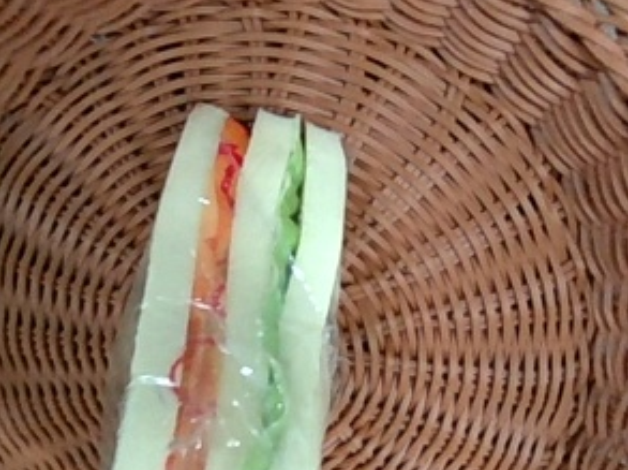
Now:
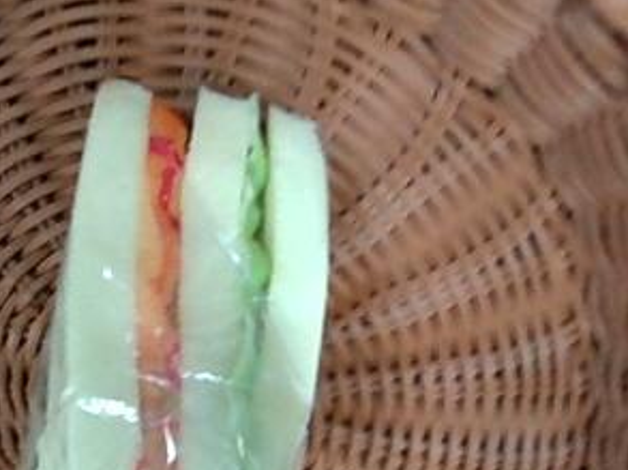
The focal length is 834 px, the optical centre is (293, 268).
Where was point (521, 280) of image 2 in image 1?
[525, 230]
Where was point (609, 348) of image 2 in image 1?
[601, 280]
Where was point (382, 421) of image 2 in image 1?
[425, 351]
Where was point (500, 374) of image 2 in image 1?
[515, 307]
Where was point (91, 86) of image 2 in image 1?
[181, 108]
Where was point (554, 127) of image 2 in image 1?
[539, 109]
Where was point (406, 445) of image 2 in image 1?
[445, 369]
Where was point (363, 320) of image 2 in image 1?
[403, 271]
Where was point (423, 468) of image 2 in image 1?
[461, 388]
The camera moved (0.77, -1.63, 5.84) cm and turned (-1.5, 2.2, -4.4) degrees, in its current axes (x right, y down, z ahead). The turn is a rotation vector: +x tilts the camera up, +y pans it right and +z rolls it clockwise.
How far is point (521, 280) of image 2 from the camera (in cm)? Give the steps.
In image 1: (525, 230)
Lens distortion: small
Corrected for the turn = (525, 230) rotated by (1.5, -2.2, 4.4) degrees = (494, 225)
Parallax in y = 225 - 280 = -55 px
Pixels from centre = 225 - 268 = -43 px
Depth = (focal length * move down - pixels from centre * move ahead) / parallax = (834 * (-1.63) - (-43) * 5.84) / (-55) = (-1359.42 - (-251.12)) / (-55) = -1108.3 / (-55) = 20.2 cm
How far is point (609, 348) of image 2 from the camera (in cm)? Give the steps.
In image 1: (601, 280)
Lens distortion: small
Corrected for the turn = (601, 280) rotated by (1.5, -2.2, 4.4) degrees = (564, 280)
Parallax in y = 280 - 348 = -68 px
Pixels from centre = 280 - 268 = 12 px
Depth = (focal length * move down - pixels from centre * move ahead) / parallax = (834 * (-1.63) - 12 * 5.84) / (-68) = (-1359.42 - 70.08) / (-68) = -1429.5 / (-68) = 21.0 cm
